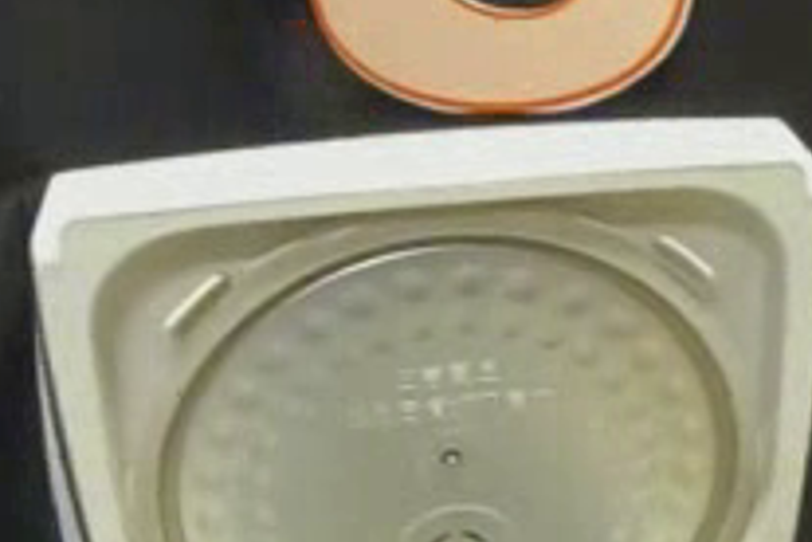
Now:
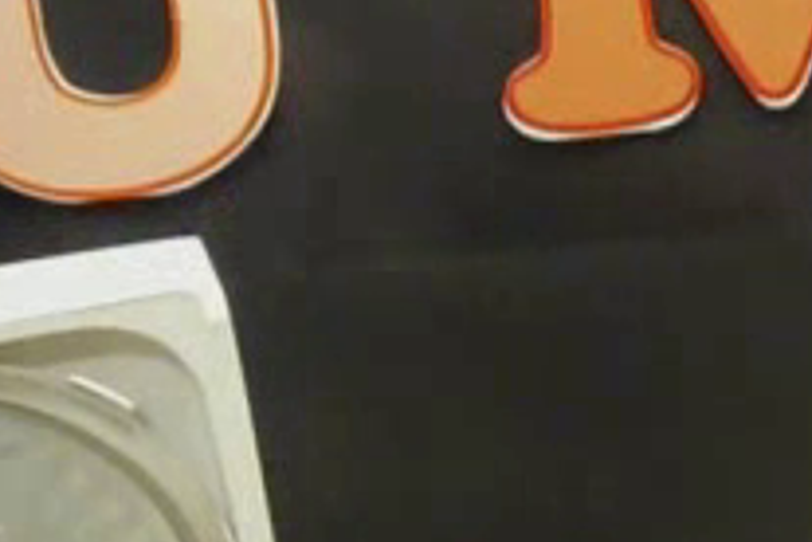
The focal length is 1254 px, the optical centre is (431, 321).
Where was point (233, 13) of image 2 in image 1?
out of view
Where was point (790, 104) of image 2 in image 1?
out of view
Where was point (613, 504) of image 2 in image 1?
out of view
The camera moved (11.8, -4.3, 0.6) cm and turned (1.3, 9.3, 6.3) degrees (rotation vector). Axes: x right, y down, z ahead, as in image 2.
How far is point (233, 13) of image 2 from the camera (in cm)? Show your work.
Same point in image 1: out of view, so can't triangulate
Depth ≈ 82.4 cm
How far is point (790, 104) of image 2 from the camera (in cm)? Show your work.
Same point in image 1: out of view, so can't triangulate
Depth ≈ 73.3 cm
